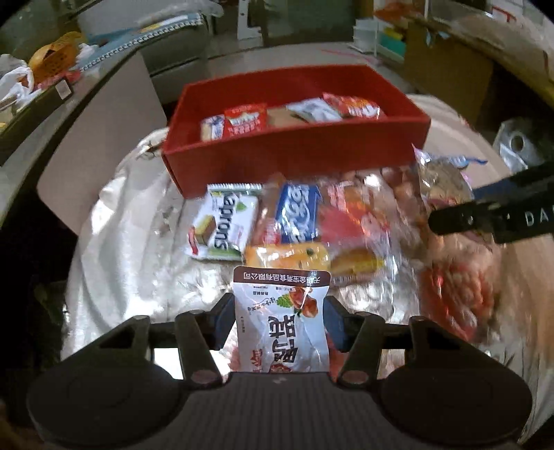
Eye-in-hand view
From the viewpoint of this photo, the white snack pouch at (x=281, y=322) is 15.1 cm away.
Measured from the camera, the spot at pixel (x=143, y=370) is 5.7 cm away.
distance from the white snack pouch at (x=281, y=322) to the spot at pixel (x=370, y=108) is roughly 30.4 cm
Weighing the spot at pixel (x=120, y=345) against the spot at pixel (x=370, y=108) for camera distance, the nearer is the spot at pixel (x=120, y=345).
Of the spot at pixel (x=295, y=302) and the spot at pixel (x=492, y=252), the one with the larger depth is the spot at pixel (x=492, y=252).
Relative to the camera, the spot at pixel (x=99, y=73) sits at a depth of 34.5 cm.
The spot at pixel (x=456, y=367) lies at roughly 5.3 cm from the camera.
